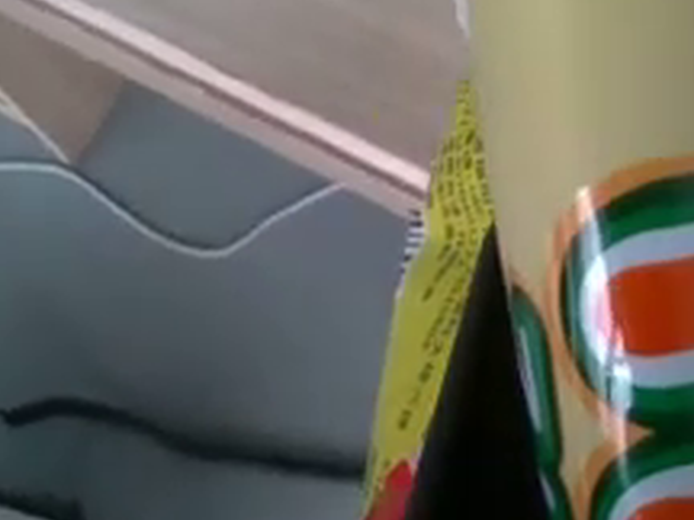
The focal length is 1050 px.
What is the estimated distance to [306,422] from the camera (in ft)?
3.573

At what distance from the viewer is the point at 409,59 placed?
0.491 metres

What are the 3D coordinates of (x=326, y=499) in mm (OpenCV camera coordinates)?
(-17, 252, 1107)

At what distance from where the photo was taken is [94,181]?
1.136 m

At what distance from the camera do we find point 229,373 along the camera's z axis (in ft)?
3.618

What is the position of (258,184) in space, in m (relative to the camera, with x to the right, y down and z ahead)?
(-0.085, -0.077, 1.117)

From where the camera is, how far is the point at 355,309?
1.095 meters

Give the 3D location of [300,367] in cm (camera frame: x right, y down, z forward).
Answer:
(-4.3, 11.2, 109.5)

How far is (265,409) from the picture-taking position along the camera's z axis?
3.594 feet

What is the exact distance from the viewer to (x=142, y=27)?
1.643 feet

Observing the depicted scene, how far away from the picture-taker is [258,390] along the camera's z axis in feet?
3.601

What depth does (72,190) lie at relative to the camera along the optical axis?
113.9 centimetres
